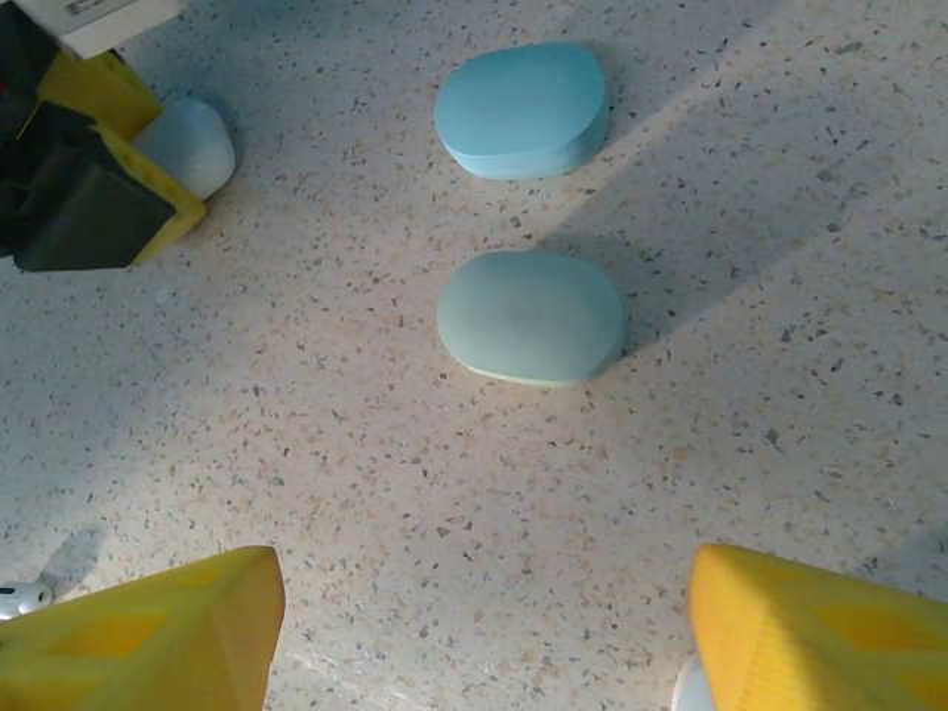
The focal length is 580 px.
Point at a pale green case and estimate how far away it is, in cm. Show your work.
Location: (532, 314)
Endpoints: (437, 318), (627, 318)
Apparent size = 627 - 437 = 190 px
True size ≈ 5.9 cm
Distance from the camera = focal length * true size / apparent size = 580 * 5.9 / 190 = 18.0 cm
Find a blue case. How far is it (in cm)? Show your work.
Location: (522, 108)
Endpoints: (435, 126), (608, 100)
Apparent size = sqrt((608 - 435)^2 + (126 - 100)^2) = 175 px
True size ≈ 5.9 cm
Distance from the camera = focal length * true size / apparent size = 580 * 5.9 / 175 = 19.6 cm
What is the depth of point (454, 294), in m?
0.187
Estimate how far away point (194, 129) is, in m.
0.247
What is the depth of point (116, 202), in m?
0.203
